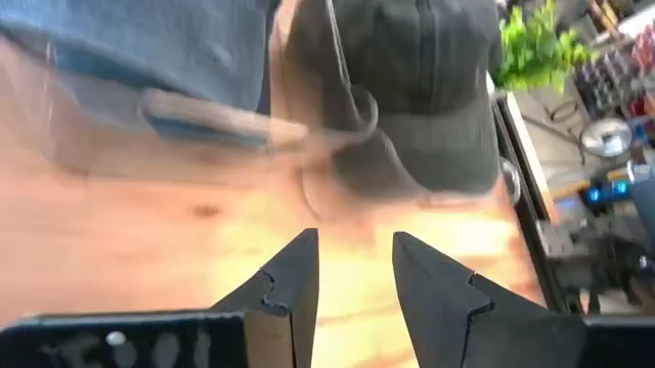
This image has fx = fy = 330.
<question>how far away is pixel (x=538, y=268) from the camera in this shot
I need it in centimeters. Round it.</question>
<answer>~49 centimeters</answer>
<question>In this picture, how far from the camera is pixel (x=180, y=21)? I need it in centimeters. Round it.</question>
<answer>~20 centimeters</answer>
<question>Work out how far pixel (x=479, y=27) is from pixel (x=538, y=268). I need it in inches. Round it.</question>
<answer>~16 inches</answer>
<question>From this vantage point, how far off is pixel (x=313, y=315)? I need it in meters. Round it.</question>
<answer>~0.09 meters</answer>
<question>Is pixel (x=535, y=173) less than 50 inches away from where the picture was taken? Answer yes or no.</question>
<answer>Yes</answer>
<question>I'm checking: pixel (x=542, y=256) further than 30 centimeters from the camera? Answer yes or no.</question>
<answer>Yes</answer>
